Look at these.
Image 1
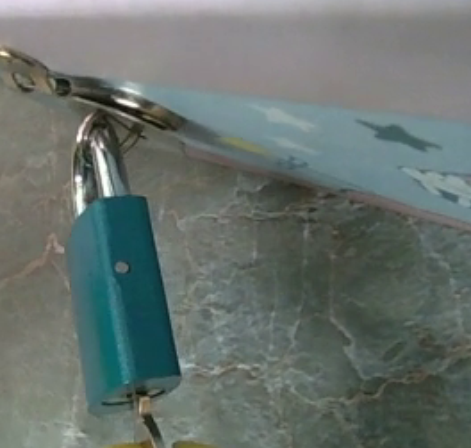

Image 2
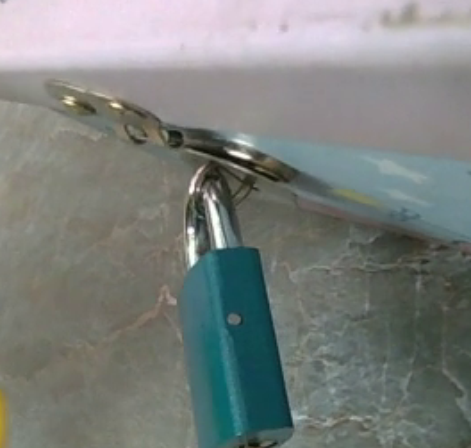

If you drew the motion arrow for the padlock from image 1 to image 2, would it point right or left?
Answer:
right
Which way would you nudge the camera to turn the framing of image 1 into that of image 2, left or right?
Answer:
left
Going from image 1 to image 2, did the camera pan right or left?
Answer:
left
